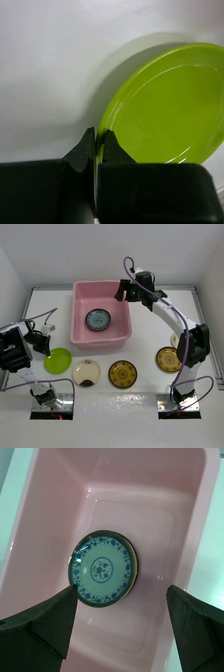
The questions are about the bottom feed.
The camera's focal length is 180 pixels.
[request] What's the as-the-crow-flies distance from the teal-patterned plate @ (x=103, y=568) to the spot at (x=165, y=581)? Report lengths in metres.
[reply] 0.124 metres.
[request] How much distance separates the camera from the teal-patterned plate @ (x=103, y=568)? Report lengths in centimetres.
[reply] 37.3 centimetres.
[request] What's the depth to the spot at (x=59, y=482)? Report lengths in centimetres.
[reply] 38.6 centimetres.
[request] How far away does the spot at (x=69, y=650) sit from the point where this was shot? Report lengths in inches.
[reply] 16.1 inches.
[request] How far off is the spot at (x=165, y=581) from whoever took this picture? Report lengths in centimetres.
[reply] 34.0 centimetres.
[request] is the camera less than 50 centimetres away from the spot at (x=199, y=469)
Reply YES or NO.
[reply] YES.
